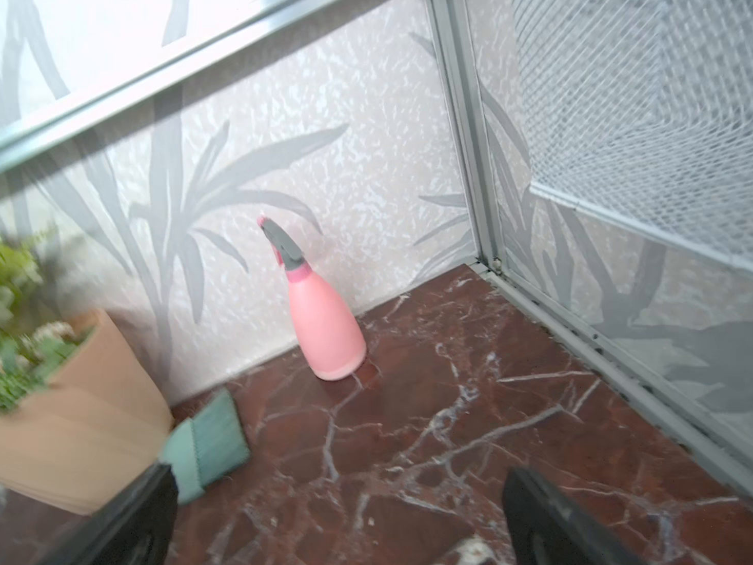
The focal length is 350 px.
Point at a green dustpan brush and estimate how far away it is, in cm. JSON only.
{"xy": [204, 449], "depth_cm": 44.6}
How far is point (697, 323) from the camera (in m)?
0.293
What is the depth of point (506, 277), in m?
0.543
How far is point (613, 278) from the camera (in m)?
0.365
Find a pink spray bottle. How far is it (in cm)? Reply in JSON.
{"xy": [328, 331], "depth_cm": 43.1}
